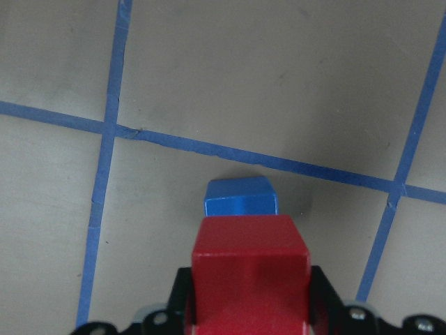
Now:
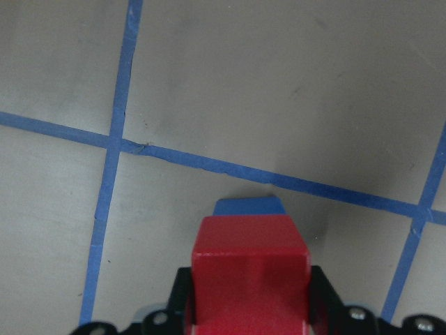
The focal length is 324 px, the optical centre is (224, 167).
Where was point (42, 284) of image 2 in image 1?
[42, 266]
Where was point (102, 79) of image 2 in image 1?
[96, 66]
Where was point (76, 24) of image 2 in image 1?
[68, 13]
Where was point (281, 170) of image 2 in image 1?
[268, 151]
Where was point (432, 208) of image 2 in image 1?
[406, 183]
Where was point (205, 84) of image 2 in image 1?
[196, 70]
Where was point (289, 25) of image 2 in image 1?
[274, 14]
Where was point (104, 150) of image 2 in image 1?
[100, 136]
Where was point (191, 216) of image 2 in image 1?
[184, 197]
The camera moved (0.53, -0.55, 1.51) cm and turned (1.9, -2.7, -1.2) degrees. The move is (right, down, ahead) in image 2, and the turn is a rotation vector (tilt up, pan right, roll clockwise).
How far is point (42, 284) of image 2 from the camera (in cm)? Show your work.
Match in image 1: (42, 266)
Lens distortion: small
With the camera's turn undone = (42, 266) rotated by (-1.9, 2.7, 1.2) degrees = (58, 272)
Disparity in x = 58 − 42 = 16 px
Pixels from centre = 58 − 224 = -166 px
Depth = (focal length × move right − pixels from centre × move ahead) ÷ disparity = (324 × 0.53 − (-166) × 1.51) ÷ 16 = (171.72 − (-250.66)) ÷ 16 = 422.38 ÷ 16 = 26.4 cm
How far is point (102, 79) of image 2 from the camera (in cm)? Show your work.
Match in image 1: (96, 66)
Lens distortion: small
With the camera's turn undone = (96, 66) rotated by (-1.9, 2.7, 1.2) degrees = (116, 77)
Disparity in x = 116 − 102 = 14 px
Pixels from centre = 116 − 224 = -108 px
Depth = (focal length × move right − pixels from centre × move ahead) ÷ disparity = (324 × 0.53 − (-108) × 1.51) ÷ 14 = (171.72 − (-163.08)) ÷ 14 = 334.8 ÷ 14 = 23.9 cm
